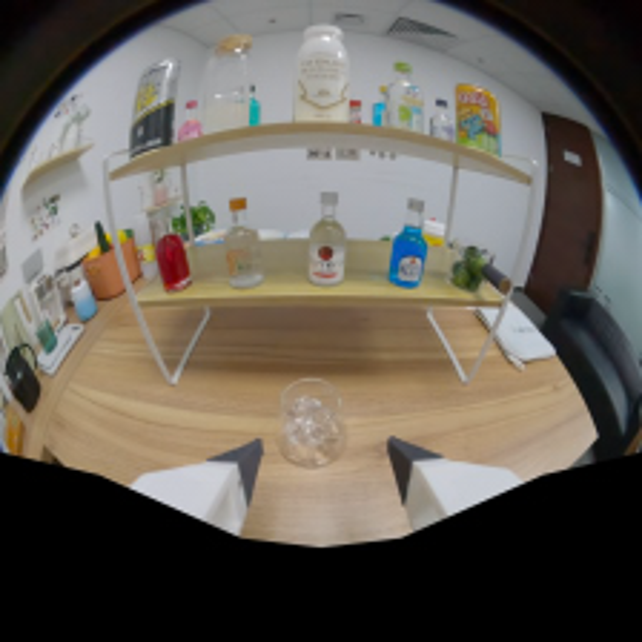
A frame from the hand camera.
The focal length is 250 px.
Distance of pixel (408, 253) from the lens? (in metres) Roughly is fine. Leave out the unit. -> 0.25
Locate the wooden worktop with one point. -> (173, 408)
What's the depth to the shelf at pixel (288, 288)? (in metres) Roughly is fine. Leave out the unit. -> 0.27
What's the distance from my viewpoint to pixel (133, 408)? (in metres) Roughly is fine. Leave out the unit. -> 0.29
